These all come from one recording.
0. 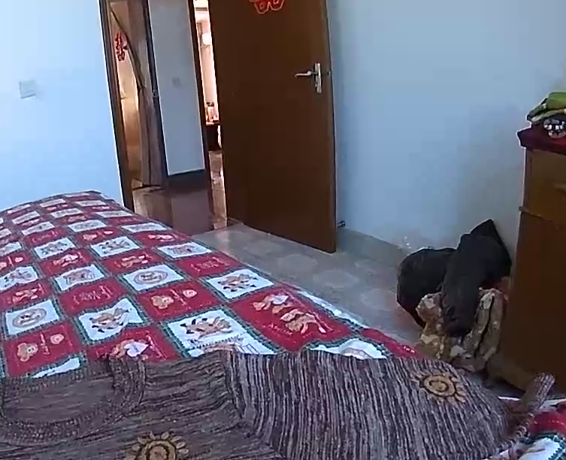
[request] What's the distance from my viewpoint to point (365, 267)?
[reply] roughly 7.4 feet
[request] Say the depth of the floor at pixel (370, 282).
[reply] roughly 6.9 feet
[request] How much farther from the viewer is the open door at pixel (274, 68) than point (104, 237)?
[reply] roughly 5.2 feet
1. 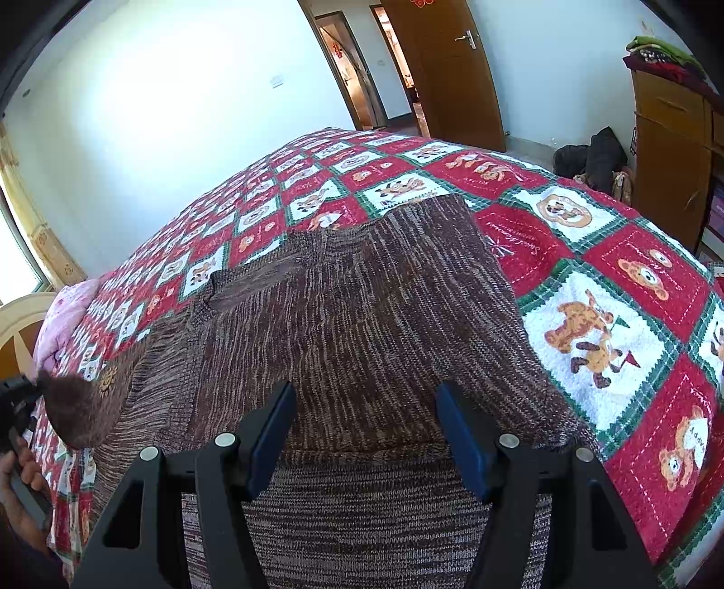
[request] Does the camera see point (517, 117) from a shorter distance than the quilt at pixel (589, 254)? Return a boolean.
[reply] false
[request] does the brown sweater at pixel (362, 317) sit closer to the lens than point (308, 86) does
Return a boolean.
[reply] true
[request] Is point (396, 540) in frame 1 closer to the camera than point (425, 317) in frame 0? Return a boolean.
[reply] true
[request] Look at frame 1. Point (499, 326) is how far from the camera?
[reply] roughly 0.4 feet
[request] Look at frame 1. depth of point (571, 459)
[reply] roughly 0.2 feet
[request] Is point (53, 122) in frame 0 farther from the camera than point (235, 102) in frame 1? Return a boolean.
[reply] true
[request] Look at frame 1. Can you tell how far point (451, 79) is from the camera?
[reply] roughly 5.0 feet
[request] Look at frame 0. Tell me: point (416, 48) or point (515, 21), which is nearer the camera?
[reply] point (515, 21)
